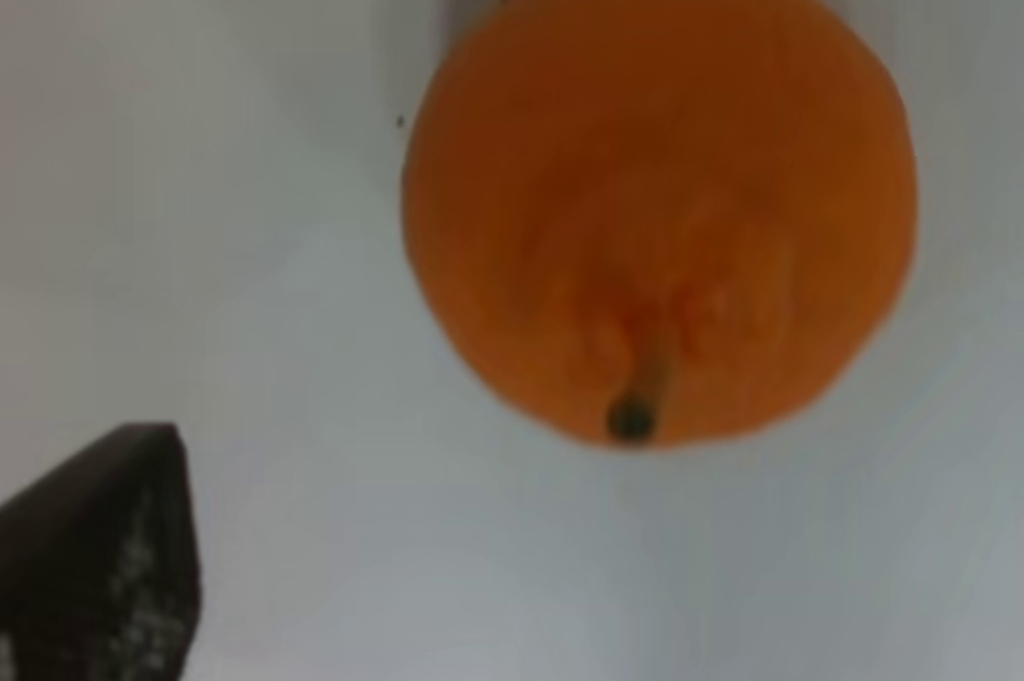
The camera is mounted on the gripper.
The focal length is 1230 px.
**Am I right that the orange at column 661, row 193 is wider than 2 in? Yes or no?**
Yes

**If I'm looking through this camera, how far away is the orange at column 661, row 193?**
Approx. 6.5 in

